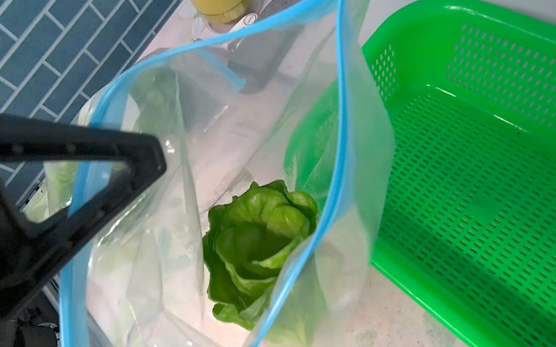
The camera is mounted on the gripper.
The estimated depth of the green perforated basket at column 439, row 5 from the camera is 14.6 inches.
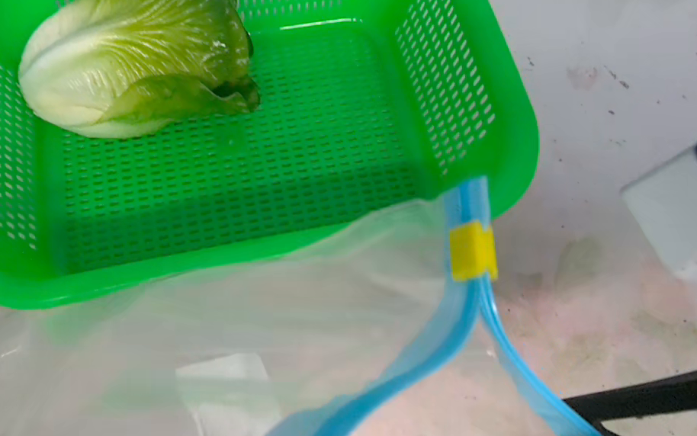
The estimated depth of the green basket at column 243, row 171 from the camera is 15.9 inches.
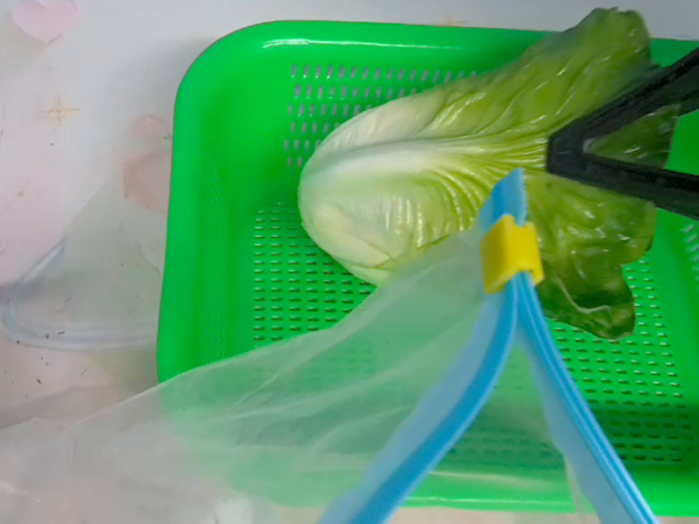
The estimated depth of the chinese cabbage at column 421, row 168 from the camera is 12.5 inches.
